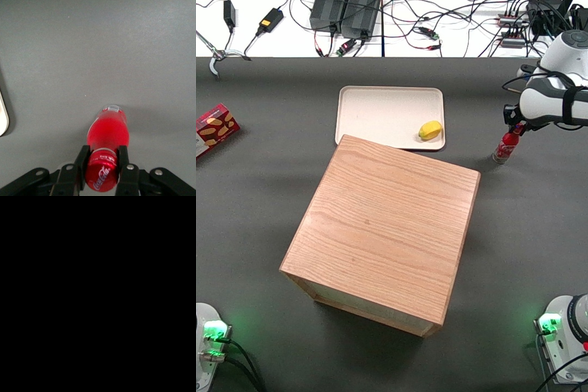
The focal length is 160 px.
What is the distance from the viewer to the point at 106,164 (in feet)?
0.38

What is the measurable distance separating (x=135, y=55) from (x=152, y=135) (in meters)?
0.15

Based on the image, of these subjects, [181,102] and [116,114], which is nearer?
[116,114]

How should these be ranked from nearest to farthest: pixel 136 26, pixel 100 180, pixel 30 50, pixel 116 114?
pixel 100 180, pixel 116 114, pixel 136 26, pixel 30 50

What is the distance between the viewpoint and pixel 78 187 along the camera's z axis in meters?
0.11

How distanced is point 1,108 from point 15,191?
0.846 feet

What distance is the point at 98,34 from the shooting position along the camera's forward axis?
11.31 inches

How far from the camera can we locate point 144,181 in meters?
0.10

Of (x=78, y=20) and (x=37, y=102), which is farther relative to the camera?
(x=37, y=102)

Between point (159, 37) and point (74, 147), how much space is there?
0.25 m

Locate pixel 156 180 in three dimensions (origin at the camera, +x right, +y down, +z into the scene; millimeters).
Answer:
(34, 49, 92)

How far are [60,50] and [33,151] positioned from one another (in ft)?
0.64

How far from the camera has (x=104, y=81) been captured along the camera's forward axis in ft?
0.96

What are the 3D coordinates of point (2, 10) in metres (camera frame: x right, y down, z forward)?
(-0.168, -0.156, 0.302)

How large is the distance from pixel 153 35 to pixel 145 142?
19.2 centimetres

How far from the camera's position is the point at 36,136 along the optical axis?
0.32 m

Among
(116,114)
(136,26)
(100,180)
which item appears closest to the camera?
(100,180)

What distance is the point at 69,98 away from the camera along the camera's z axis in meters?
0.30

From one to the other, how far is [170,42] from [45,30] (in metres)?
0.22

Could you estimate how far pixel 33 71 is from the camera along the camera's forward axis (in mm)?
305

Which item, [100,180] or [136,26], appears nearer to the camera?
[100,180]

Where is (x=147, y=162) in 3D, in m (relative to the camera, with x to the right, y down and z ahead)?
(0.094, 0.121, 0.298)

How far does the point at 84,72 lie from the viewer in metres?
0.29
